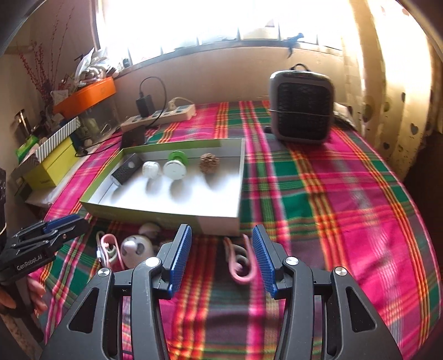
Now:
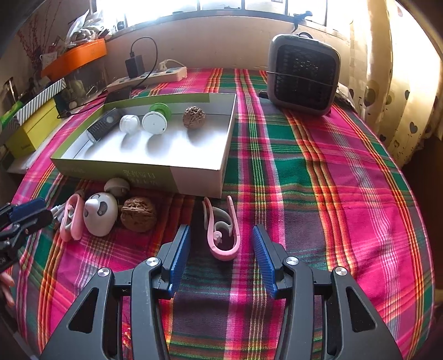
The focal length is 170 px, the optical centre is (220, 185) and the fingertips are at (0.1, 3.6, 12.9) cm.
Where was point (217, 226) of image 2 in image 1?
[236, 258]
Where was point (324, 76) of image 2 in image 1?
[321, 108]
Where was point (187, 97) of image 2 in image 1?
[201, 143]
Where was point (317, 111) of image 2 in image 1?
[318, 141]
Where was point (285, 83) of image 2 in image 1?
[286, 120]
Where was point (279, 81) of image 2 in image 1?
[281, 118]
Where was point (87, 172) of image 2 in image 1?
[119, 216]
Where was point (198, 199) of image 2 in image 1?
[219, 238]
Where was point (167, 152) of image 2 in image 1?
[189, 197]
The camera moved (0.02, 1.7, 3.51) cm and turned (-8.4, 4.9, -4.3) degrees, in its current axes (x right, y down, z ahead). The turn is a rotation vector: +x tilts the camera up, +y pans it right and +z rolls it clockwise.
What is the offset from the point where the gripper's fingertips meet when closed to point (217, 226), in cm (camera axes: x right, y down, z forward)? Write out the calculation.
In image 1: (236, 258)
Lens distortion: small
With the camera's turn undone = (236, 258) rotated by (8.4, -4.9, 4.3) degrees = (217, 230)
Shift in y = 230 - 226 = 4 px, too small to triangulate
Depth ≈ 11.7 cm
Right of the camera = (x - centre x) · depth / focal length = (217 - 220) · 11.7 / 170 = -0.2 cm
Down from the camera = (y - centre y) · depth / focal length = (226 - 185) · 11.7 / 170 = 2.8 cm
From the fingertips = (right, down, depth) - fingertips = (-0.2, 2.8, 11.7) - (0.1, 3.6, 12.9) = (-0.3, -0.8, -1.2) cm
Between the fingers? maybe
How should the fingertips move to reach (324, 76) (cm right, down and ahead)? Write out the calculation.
In image 1: (321, 108)
Lens distortion: too large to triangulate
Depth ≈ 18.2 cm
Right of the camera ≈ 15.9 cm
Down from the camera ≈ -16.6 cm
From the fingertips = (right, down, depth) - fingertips = (15.9, -16.6, 18.2) - (0.1, 3.6, 12.9) = (15.8, -20.2, 5.3) cm
Between the fingers? no
